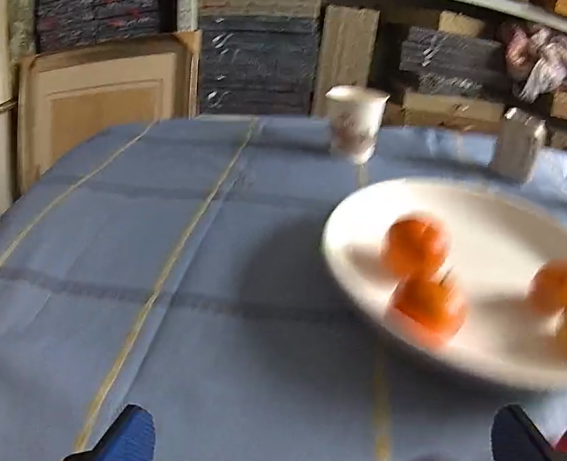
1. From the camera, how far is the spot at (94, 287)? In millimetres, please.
295
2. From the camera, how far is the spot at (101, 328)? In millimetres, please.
259
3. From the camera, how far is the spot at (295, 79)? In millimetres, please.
1335
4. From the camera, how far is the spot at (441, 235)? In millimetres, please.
289
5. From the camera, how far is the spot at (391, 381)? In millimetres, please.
230
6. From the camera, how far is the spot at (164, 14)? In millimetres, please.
1275
